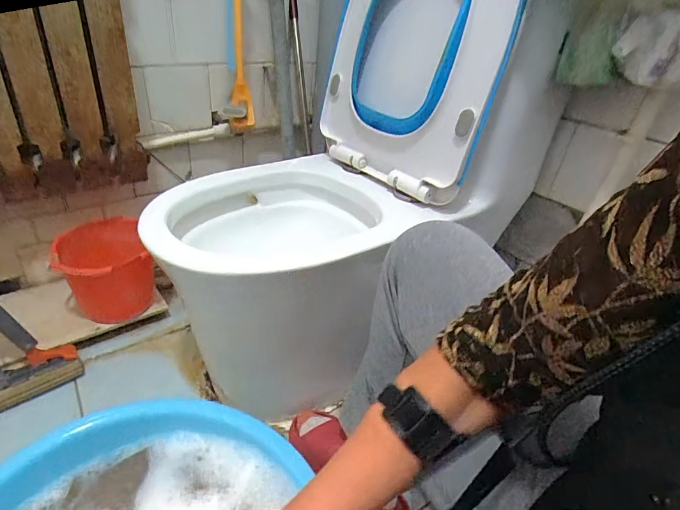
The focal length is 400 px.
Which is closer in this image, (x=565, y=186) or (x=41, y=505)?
(x=41, y=505)

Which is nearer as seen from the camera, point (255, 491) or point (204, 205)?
point (255, 491)

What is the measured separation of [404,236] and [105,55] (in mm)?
613

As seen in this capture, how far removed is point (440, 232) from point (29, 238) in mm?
914

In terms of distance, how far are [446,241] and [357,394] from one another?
0.28m

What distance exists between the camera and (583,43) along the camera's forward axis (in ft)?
1.99

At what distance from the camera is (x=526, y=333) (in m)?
0.28

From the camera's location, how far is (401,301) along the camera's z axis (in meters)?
0.46

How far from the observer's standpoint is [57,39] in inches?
25.83

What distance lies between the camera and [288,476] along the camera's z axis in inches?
19.39

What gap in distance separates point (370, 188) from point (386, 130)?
0.11m

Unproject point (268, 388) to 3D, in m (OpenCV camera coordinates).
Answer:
(-0.126, 0.234, 0.686)

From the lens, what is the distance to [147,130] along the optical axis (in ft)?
2.93

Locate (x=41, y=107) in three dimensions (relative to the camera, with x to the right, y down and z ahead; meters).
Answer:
(-0.530, -0.261, 0.663)

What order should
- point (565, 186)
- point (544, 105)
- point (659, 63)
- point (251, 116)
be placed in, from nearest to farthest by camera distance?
point (659, 63)
point (544, 105)
point (565, 186)
point (251, 116)

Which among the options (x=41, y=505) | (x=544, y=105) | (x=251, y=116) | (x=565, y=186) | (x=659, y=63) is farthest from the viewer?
(x=251, y=116)

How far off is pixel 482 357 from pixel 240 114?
0.80 metres

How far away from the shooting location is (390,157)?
73.4 centimetres

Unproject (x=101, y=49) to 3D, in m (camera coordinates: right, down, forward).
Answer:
(-0.422, -0.363, 0.669)

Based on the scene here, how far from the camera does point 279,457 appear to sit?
51.4cm

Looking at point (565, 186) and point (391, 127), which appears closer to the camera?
point (391, 127)

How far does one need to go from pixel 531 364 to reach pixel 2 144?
88.2 cm

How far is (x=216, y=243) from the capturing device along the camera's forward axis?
75.6 centimetres
